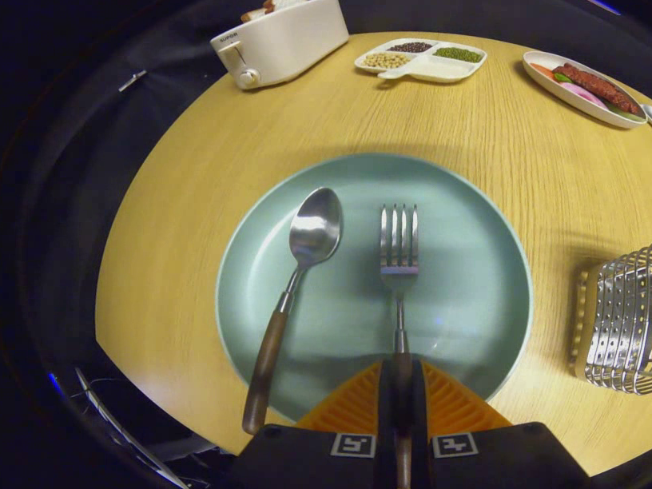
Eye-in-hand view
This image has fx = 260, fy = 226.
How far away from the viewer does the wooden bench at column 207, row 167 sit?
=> approx. 30.5 centimeters
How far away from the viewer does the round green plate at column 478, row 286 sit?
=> approx. 14.1 centimeters
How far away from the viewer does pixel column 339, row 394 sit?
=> approx. 10.1 centimeters
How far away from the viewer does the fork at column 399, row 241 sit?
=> approx. 16.3 centimeters
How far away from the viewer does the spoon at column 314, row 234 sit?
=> approx. 19.0 centimeters
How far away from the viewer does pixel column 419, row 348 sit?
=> approx. 14.4 centimeters
